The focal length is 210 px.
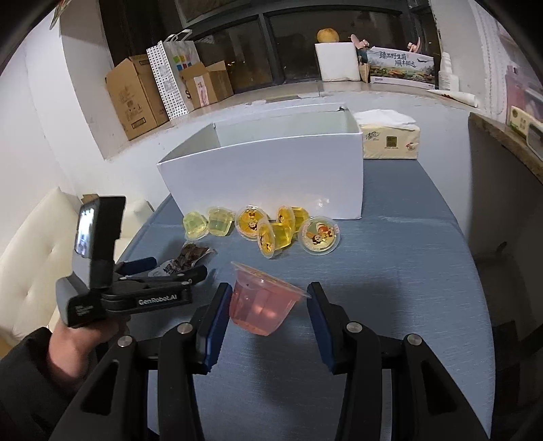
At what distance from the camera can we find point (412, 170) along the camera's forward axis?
0.32 metres

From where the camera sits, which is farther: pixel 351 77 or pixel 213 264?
pixel 351 77

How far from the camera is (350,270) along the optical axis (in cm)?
21.4

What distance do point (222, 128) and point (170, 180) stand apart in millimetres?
206

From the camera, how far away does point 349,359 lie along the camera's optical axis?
62mm

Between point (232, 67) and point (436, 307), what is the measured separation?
1.21 m

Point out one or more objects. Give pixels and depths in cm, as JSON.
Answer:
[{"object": "white box", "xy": [272, 170], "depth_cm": 24.1}, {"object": "blue table", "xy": [407, 271], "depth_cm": 19.1}, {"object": "pink jelly cup", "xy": [261, 305], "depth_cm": 12.0}]

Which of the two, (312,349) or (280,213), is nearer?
(312,349)

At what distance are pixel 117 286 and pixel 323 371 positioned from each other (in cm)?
19.4

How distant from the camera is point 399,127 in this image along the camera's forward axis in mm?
305

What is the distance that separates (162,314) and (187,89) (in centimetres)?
93.4

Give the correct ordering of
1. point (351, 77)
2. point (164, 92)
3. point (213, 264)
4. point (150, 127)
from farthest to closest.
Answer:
point (150, 127)
point (164, 92)
point (351, 77)
point (213, 264)

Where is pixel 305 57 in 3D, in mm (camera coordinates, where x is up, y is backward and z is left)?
(862, -731, -182)

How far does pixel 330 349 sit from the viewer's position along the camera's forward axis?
0.07 m

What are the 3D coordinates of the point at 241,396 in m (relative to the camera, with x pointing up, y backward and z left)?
(-0.143, -0.143, 0.023)

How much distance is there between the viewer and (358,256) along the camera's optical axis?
0.734ft

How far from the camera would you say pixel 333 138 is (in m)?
0.19

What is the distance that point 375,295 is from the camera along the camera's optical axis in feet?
0.61
